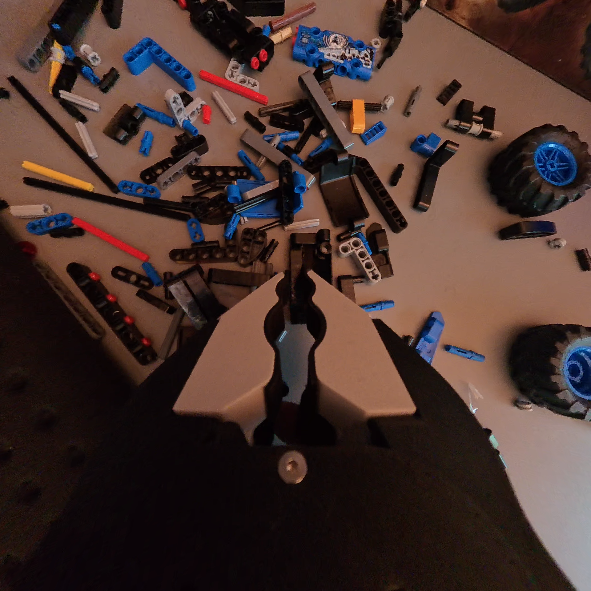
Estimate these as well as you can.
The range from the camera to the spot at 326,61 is 15.8 centimeters.
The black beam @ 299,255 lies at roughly 15.1 centimeters from the camera.
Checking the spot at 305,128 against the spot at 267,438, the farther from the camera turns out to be the spot at 305,128.
